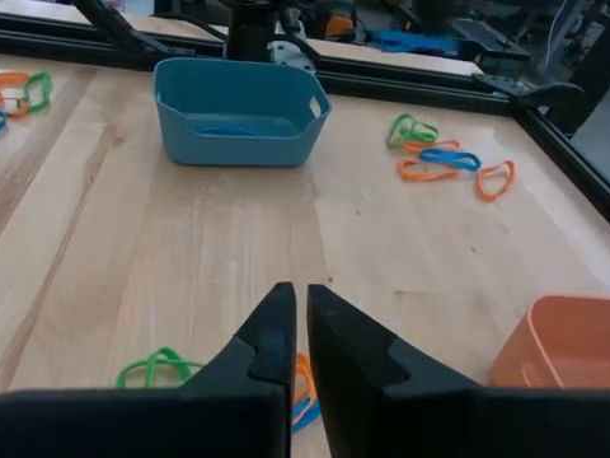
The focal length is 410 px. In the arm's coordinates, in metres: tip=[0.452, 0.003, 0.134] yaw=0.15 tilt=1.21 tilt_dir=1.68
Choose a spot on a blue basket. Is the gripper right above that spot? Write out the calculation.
Blue basket: pixel (243, 110)
Going straight down, the gripper lands: below the picture
Gap right in the picture ≈ -0.019 m
Gap up in the picture ≈ 0.337 m
Picture right, in the arm's axes = (cos(yaw), sin(yaw)) = (cos(0.15), sin(0.15)) = (0.989, 0.149)
Picture up, in the arm's axes = (-sin(yaw), cos(yaw)) = (-0.149, 0.989)
Move = gap right * picture right + gap up * picture up = -0.019 * (0.989, 0.149) + 0.337 * (-0.149, 0.989) = (-0.069, 0.330) m
Target = tip + move = (0.452, 0.003) + (-0.069, 0.330) = (0.383, 0.333) m
Distance to move = sqrt((-0.069)^2 + 0.330^2) = 0.337 m
Lined up (within 0.02 m)? 0.337 >= 0.02, so no
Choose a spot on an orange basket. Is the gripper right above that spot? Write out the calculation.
Orange basket: pixel (587, 341)
Going straight down, the gripper lands: below the picture
Gap right in the picture ≈ 0.211 m
Gap up in the picture ≈ 0.080 m
Picture right, in the arm's axes = (cos(yaw), sin(yaw)) = (cos(0.15), sin(0.15)) = (0.989, 0.149)
Picture up, in the arm's axes = (-sin(yaw), cos(yaw)) = (-0.149, 0.989)
Move = gap right * picture right + gap up * picture up = 0.211 * (0.989, 0.149) + 0.080 * (-0.149, 0.989) = (0.197, 0.111) m
Target = tip + move = (0.452, 0.003) + (0.197, 0.111) = (0.649, 0.114) m
Distance to move = sqrt(0.197^2 + 0.111^2) = 0.226 m
Lined up (within 0.02 m)? 0.226 >= 0.02, so no
